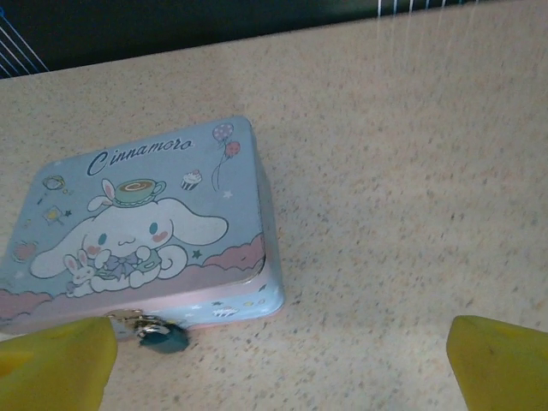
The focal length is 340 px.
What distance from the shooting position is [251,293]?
0.187 meters

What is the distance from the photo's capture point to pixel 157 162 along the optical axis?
23.4cm

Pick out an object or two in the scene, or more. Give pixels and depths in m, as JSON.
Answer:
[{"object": "Cinnamoroll-print tin", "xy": [146, 230], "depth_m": 0.204}, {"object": "padlock", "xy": [162, 336], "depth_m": 0.215}]

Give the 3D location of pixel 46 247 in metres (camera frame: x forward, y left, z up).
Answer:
(0.214, 0.147, -0.025)

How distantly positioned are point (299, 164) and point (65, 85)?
387 mm

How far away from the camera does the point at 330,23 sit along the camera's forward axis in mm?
428

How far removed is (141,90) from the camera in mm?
425

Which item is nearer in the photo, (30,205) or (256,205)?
(256,205)

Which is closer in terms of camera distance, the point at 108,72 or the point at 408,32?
the point at 408,32

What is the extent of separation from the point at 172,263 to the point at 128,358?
106 millimetres

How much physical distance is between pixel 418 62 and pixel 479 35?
73 mm

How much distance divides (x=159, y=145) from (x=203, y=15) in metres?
0.281

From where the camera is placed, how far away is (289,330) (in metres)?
0.229

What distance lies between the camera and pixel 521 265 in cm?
22.1

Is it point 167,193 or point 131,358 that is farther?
point 131,358

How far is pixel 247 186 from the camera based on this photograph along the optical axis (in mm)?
207

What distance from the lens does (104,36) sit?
47.0 cm

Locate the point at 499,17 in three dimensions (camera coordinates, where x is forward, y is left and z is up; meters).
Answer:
(0.358, -0.242, 0.207)
